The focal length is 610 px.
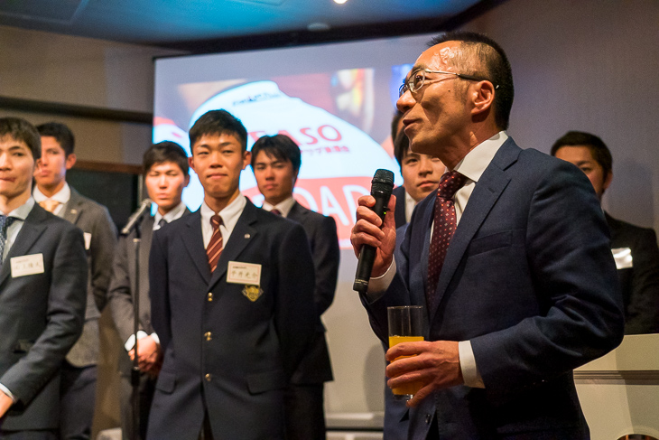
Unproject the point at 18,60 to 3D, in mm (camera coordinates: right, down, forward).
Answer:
(-2582, -1319, 5051)

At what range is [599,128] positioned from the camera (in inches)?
151

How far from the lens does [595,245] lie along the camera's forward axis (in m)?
1.23

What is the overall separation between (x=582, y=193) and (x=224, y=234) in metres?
1.53

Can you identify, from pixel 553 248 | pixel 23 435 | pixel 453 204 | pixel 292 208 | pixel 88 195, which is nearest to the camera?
pixel 553 248

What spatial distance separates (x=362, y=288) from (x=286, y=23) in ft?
13.7

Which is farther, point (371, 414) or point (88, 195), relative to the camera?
point (88, 195)

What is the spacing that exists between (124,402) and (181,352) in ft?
4.24

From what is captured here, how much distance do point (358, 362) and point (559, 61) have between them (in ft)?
8.48

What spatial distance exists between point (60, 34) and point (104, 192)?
139cm

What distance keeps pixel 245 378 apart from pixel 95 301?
1.84 meters

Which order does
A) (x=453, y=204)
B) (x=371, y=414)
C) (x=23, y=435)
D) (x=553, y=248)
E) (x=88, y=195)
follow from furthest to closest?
(x=88, y=195), (x=371, y=414), (x=23, y=435), (x=453, y=204), (x=553, y=248)

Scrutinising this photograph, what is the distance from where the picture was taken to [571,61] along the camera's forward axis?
407cm

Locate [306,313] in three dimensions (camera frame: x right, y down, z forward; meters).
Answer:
(-0.09, 0.37, 2.44)

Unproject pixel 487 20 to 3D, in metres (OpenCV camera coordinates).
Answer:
(1.24, -1.56, 4.75)

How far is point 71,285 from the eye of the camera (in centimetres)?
264

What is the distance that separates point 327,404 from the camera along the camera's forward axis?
4.56 meters

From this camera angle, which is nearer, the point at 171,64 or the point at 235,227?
the point at 235,227

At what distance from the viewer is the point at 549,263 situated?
127 cm

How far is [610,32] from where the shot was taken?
3787 millimetres

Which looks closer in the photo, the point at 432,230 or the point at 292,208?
the point at 432,230

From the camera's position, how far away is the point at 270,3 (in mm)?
4703

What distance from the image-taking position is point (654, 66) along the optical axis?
348 cm
